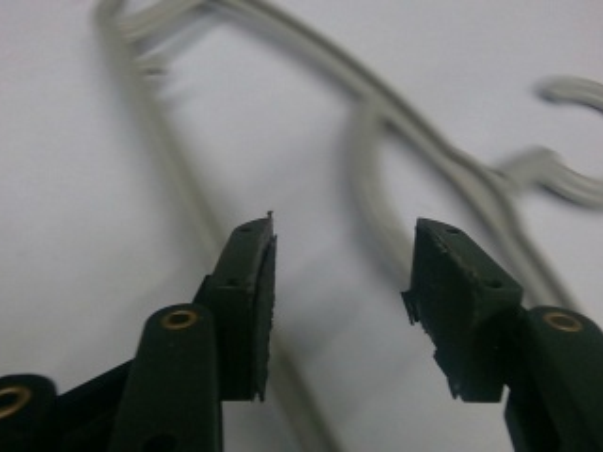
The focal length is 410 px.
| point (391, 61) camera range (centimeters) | 19.9 |
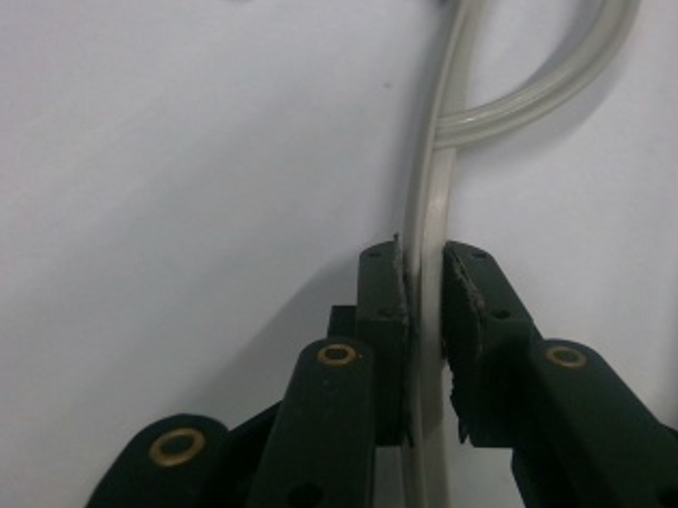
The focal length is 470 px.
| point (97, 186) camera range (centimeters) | 13.3 |
